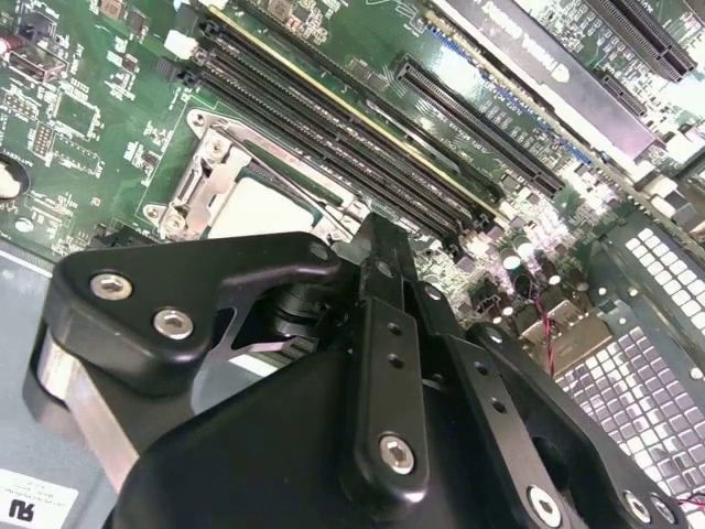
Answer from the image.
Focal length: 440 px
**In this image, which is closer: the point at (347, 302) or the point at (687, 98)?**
Looks like the point at (347, 302).

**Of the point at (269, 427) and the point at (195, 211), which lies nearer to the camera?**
I'd say the point at (269, 427).

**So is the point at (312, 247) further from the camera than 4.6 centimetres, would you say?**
yes

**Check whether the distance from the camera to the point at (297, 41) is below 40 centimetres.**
yes

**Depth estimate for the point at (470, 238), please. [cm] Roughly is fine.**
The depth is 20 centimetres.

